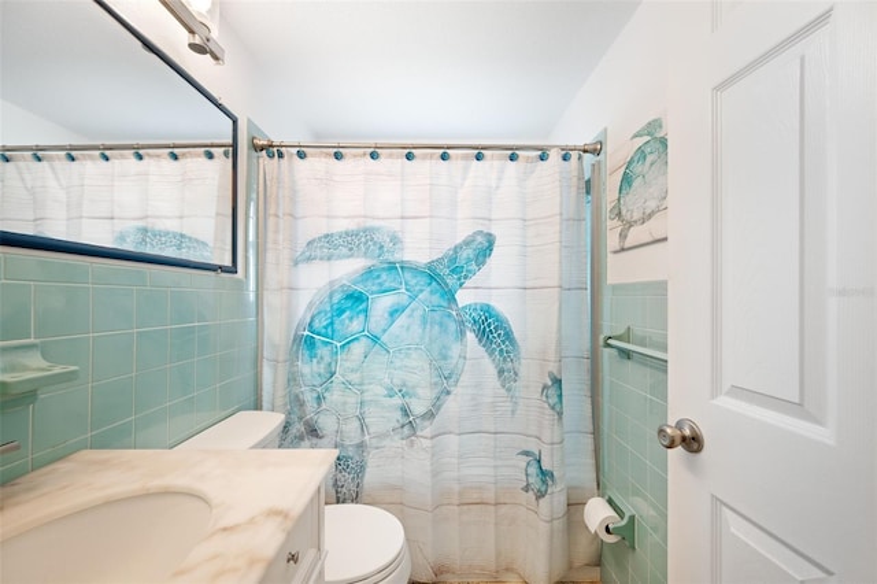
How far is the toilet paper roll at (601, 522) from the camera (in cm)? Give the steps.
Endpoints: (587, 501), (619, 540)
Actual size ≈ 19.1 cm
Size in pixels = √((619 − 587)² + (540 − 501)²) = 50 px
Focal length ≈ 330 px
Distance from the camera = focal length × actual size ÷ size in pixels = 330 × 19.1 ÷ 50 = 126.1 cm
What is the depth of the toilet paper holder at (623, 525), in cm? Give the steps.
Endpoints: (608, 494), (635, 548)
Actual size ≈ 21.8 cm
Size in pixels = √((635 − 608)² + (548 − 494)²) = 60 px
Distance from the camera = focal length × actual size ÷ size in pixels = 330 × 21.8 ÷ 60 = 119.9 cm
